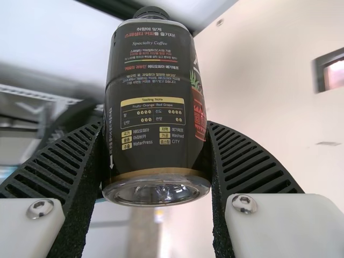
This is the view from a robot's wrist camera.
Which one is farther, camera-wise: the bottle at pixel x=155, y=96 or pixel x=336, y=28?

Pixel x=336, y=28.

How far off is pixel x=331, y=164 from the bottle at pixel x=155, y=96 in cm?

26.7 cm.

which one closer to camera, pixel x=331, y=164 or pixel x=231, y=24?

Pixel x=331, y=164.

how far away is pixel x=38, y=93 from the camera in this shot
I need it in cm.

100.3 cm.

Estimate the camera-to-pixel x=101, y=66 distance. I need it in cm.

88.9 cm.

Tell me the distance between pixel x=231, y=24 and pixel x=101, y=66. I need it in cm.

61.2 cm.

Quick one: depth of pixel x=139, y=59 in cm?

10.9 cm.

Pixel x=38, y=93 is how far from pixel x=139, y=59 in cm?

109.7 cm.

